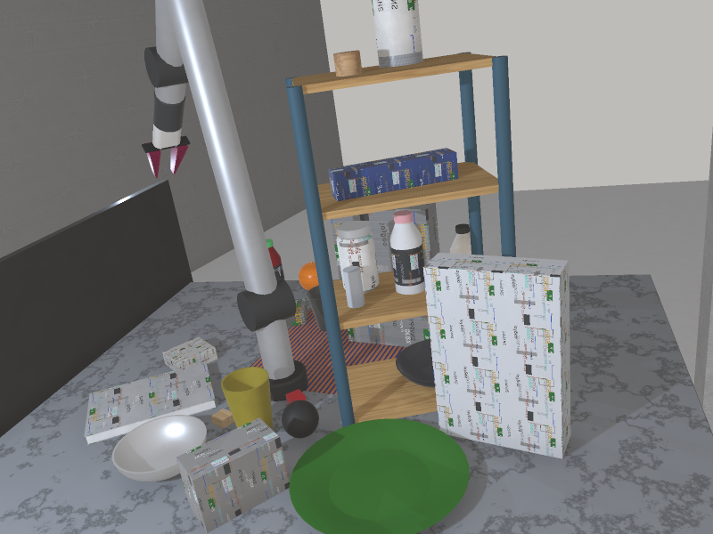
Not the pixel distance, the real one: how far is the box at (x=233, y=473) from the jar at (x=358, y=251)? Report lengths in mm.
It comes to 385 mm.
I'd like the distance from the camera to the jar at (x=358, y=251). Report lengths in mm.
1013 mm from the camera.
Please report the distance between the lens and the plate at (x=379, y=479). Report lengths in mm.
889 mm from the camera.
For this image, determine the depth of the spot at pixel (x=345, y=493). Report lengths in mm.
Depth: 871 mm.
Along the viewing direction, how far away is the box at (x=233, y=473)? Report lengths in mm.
842 mm, roughly.
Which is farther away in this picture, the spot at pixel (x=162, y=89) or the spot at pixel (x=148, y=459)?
the spot at pixel (x=162, y=89)
